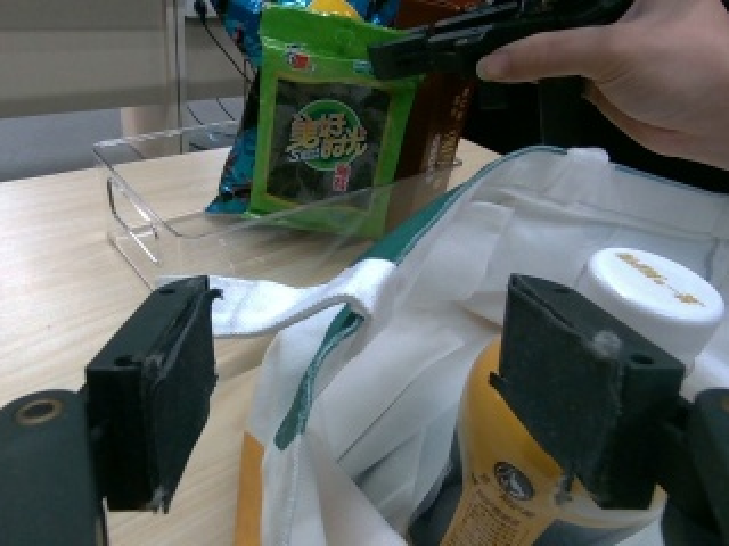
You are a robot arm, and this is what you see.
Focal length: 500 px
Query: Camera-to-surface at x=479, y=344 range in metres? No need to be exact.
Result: About 0.34 m
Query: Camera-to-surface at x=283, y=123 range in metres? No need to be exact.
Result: About 0.34 m
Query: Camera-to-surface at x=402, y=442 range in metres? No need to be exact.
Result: About 0.27 m
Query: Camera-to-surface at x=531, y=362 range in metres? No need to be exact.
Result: About 0.09 m
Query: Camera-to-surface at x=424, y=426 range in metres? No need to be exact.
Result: About 0.28 m
